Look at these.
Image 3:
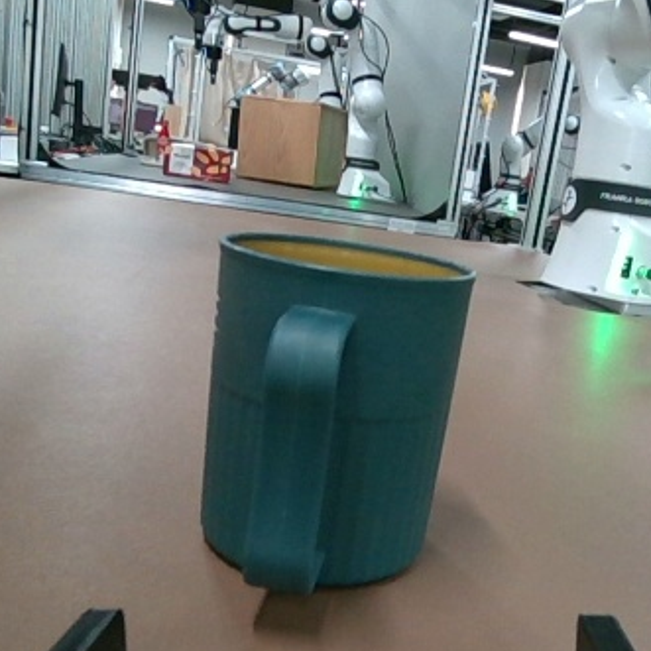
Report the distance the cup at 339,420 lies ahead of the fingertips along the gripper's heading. roughly 0.059 meters
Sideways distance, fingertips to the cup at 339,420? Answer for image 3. 0.008 meters to the left
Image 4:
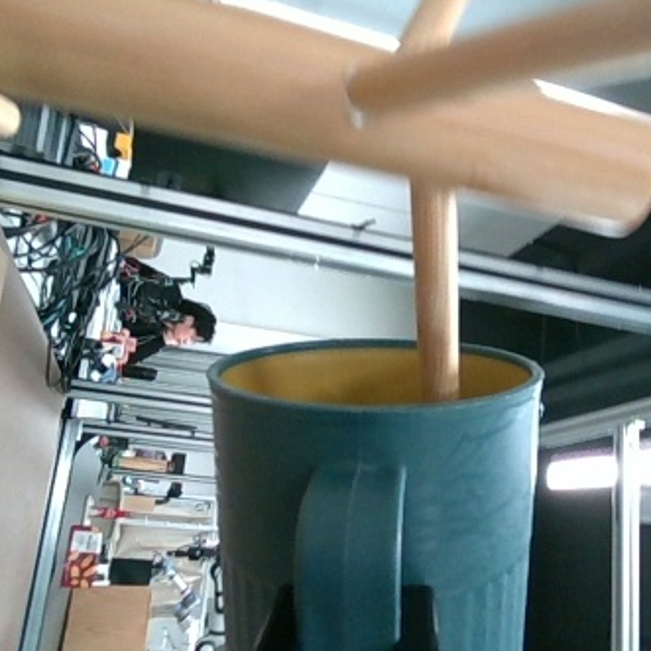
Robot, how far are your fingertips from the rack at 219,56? roughly 0.118 meters
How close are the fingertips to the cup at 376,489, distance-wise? roughly 0.042 meters
